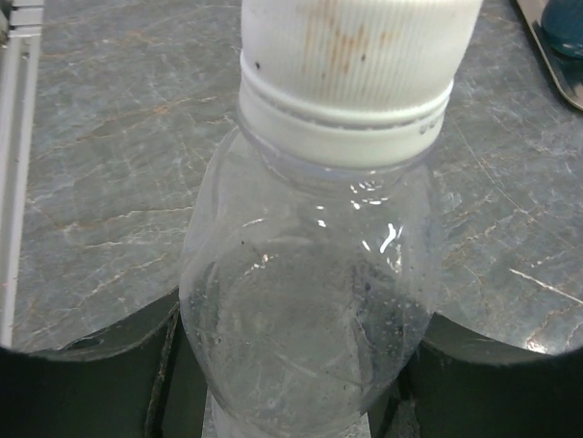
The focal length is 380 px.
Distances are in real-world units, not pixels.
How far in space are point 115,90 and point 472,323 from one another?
0.344m

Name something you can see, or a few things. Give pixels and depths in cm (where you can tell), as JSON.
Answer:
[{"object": "rail", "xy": [4, 167], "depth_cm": 29.3}, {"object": "clear bottle", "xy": [307, 310]}, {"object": "white ribbed cap", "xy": [350, 69]}]

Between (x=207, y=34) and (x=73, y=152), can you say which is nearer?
(x=73, y=152)

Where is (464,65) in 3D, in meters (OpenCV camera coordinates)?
(0.177, -0.157, 0.385)

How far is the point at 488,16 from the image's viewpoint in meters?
0.428

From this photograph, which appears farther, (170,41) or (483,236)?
(170,41)

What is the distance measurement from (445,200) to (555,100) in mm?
186

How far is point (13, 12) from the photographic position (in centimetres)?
39.2

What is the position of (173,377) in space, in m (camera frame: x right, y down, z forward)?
(-0.026, 0.035, 0.083)

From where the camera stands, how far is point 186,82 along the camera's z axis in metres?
0.342

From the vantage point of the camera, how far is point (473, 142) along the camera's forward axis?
0.339m

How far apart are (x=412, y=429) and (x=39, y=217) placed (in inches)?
11.31

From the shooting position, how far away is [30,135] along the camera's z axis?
0.302 meters

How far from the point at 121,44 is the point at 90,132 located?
0.348 feet

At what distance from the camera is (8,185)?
0.284 meters

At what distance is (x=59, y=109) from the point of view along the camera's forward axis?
0.316 metres

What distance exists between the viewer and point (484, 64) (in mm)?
391

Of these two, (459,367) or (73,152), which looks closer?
(459,367)
